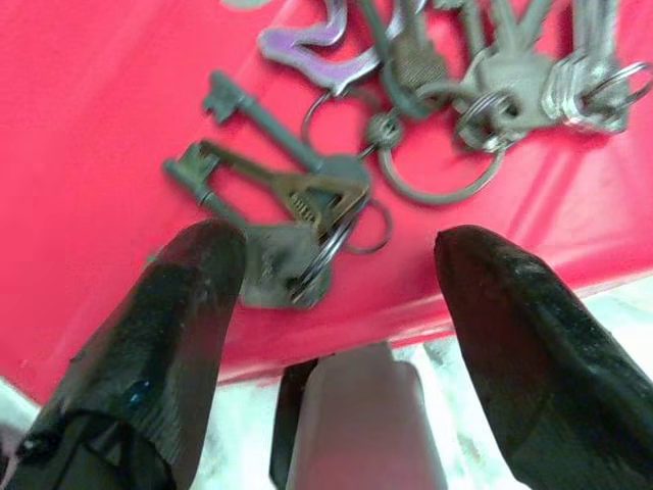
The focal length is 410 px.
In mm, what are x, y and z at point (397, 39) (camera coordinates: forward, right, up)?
(110, 19, 54)

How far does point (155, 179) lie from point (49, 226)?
0.036 metres

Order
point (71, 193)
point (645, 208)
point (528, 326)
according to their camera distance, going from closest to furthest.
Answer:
1. point (528, 326)
2. point (645, 208)
3. point (71, 193)

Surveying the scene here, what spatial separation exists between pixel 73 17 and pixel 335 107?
9.2 cm

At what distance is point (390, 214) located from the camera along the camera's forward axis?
4.52 inches

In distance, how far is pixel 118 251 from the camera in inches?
4.78

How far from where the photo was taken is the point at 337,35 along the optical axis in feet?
0.382

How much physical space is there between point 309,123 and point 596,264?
88 mm

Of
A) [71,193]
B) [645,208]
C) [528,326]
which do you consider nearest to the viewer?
[528,326]

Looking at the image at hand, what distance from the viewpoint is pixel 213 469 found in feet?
1.989

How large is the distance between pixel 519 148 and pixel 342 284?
0.061 m

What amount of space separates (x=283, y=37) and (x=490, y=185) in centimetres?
7.3

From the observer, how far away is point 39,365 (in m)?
0.123

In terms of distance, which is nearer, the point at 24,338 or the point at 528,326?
the point at 528,326

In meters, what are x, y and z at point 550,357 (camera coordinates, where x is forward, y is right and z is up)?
(0.059, 0.032, -0.017)

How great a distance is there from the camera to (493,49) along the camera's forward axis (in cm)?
10.7

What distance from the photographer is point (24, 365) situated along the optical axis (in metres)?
0.123

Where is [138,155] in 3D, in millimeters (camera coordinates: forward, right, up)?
(125, -58, 26)

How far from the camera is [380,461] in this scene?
18.0 cm

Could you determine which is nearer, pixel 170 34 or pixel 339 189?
pixel 339 189

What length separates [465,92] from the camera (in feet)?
0.346

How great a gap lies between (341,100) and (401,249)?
0.155 feet

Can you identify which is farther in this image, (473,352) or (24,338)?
(24,338)
